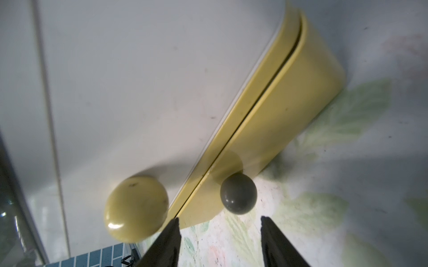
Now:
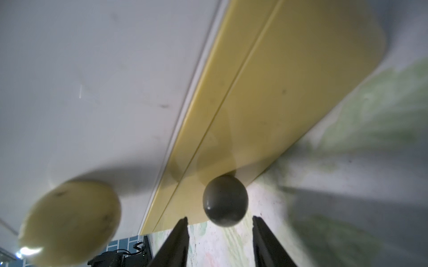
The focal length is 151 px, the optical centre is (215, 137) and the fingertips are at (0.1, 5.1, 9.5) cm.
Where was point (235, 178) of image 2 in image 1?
[243, 174]
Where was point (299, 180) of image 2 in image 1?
[290, 168]
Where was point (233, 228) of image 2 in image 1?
[237, 217]
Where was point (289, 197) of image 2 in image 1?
[283, 182]
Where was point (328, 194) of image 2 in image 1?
[312, 176]
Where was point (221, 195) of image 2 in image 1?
[237, 189]
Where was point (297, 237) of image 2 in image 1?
[291, 211]
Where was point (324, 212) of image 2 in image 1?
[310, 189]
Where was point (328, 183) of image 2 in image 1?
[311, 168]
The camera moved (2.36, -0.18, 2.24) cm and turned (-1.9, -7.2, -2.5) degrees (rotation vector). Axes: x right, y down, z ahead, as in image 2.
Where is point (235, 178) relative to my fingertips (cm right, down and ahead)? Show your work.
Match in image 1: (243, 174)
Lens distortion: small
Without the rotation = (243, 174) rotated by (1.9, 7.2, 2.5) degrees = (261, 171)
Disparity in x = 261 − 235 = 26 px
Pixels from centre = 261 − 215 = 46 px
Depth = (focal length × move right − pixels from centre × move ahead) / disparity = (151 × 2.36 − 46 × 2.24) / 26 = (356.36 − 103.04) / 26 = 253.32 / 26 = 9.7 cm
Right of the camera ≈ 1.3 cm
Down from the camera ≈ 2.4 cm
From the fingertips = (right, down, depth) − fingertips = (1.3, 2.4, 9.7) − (0.1, 5.1, 9.5) = (1.2, -2.7, 0.2) cm
If I closed now, would that point be between the fingertips? no
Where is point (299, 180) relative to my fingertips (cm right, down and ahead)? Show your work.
Match in image 1: (290, 168)
Lens distortion: small
Without the rotation = (290, 168) rotated by (1.9, 7.2, 2.5) degrees = (313, 169)
Disparity in x = 313 − 299 = 14 px
Pixels from centre = 313 − 215 = 98 px
Depth = (focal length × move right − pixels from centre × move ahead) / disparity = (151 × 2.36 − 98 × 2.24) / 14 = (356.36 − 219.52) / 14 = 136.84 / 14 = 9.8 cm
Right of the camera ≈ 5.5 cm
Down from the camera ≈ 2.5 cm
From the fingertips = (right, down, depth) − fingertips = (5.5, 2.5, 9.8) − (0.1, 5.1, 9.5) = (5.4, -2.6, 0.3) cm
If I closed now, would that point be between the fingertips? no
